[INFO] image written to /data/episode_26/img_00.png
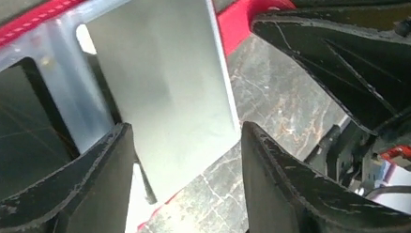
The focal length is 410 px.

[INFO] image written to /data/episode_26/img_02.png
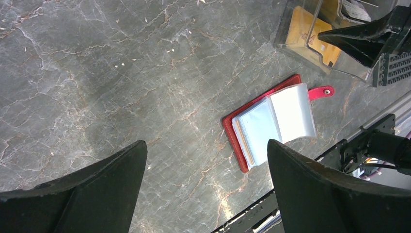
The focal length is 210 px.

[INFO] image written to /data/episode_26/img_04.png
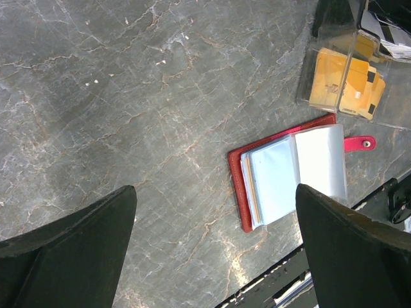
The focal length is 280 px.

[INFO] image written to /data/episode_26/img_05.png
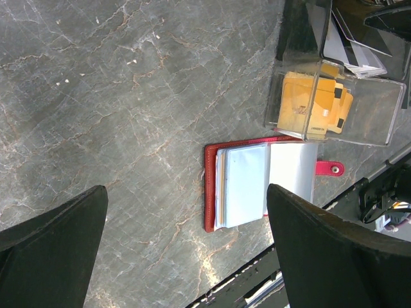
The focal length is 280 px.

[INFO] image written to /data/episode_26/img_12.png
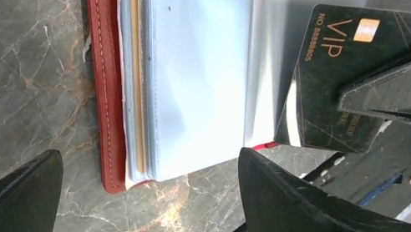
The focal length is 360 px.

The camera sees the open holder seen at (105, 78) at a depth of 14.9 cm.
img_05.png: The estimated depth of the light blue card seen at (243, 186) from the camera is 32.2 cm.
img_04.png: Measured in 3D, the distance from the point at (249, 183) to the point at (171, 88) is 13.2 cm.
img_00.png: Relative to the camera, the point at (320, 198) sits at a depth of 8.4 cm.
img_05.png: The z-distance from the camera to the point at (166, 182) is 28.8 cm.
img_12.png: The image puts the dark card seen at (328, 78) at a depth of 20.0 cm.
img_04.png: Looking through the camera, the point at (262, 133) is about 31.2 cm away.
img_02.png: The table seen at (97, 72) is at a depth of 22.5 cm.
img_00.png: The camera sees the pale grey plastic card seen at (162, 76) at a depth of 15.6 cm.
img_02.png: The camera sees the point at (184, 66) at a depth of 26.4 cm.
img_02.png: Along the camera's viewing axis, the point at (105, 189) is 8.9 cm out.
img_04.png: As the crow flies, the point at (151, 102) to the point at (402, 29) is 26.7 cm.
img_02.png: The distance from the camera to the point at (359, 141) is 46.5 cm.
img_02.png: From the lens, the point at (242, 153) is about 32.9 cm away.
